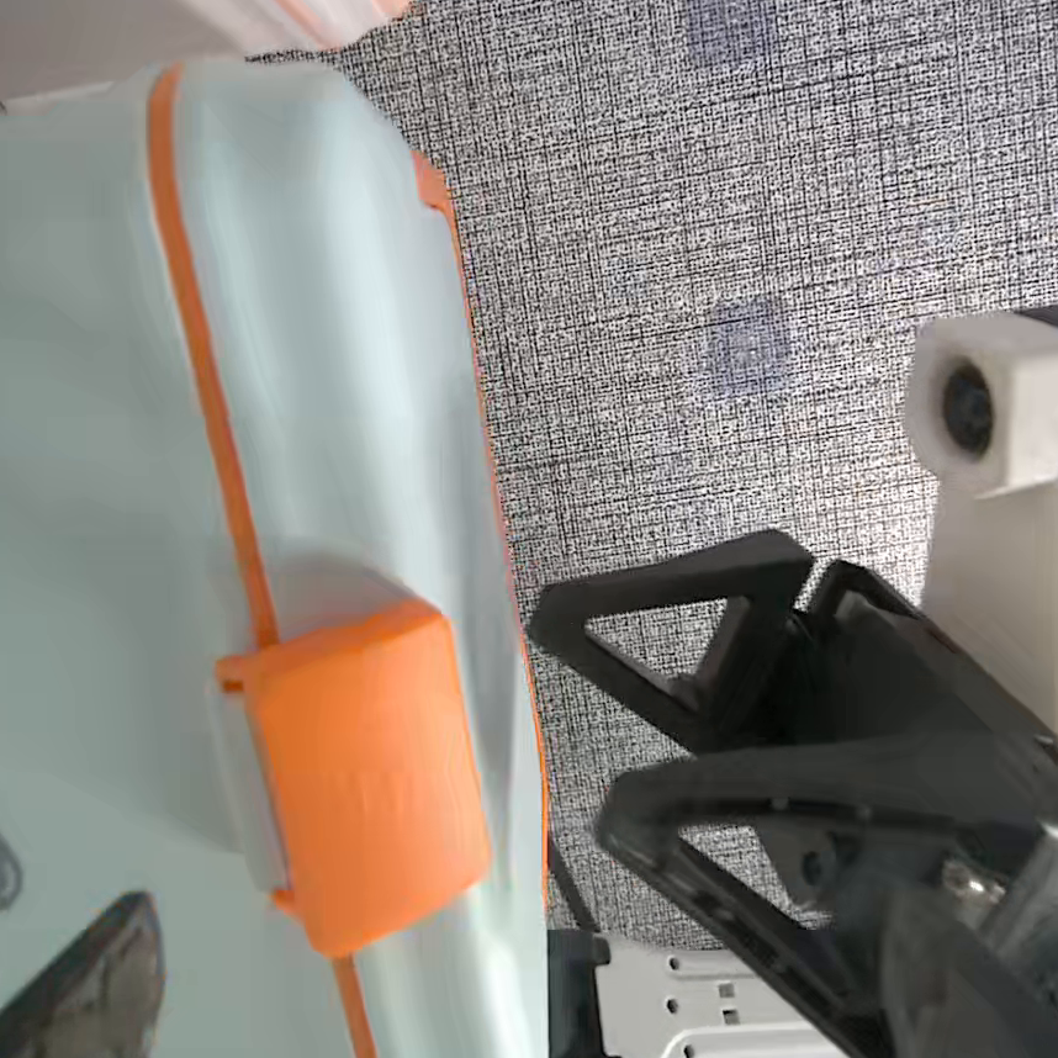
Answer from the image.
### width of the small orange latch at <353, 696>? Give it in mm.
That'd be about 31 mm.

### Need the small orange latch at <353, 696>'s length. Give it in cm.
Looks like 4.5 cm.

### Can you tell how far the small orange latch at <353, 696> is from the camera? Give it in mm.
Looks like 122 mm.

